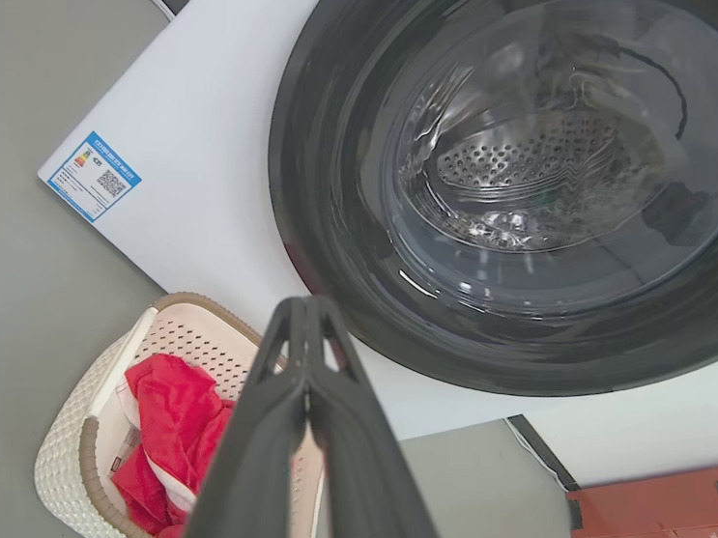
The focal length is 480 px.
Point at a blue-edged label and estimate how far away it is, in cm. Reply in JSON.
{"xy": [93, 180], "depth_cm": 52.9}
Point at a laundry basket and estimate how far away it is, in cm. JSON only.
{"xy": [186, 327], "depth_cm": 51.9}
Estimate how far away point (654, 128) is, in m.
0.383
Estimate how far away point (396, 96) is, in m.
0.398
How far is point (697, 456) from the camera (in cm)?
110.3
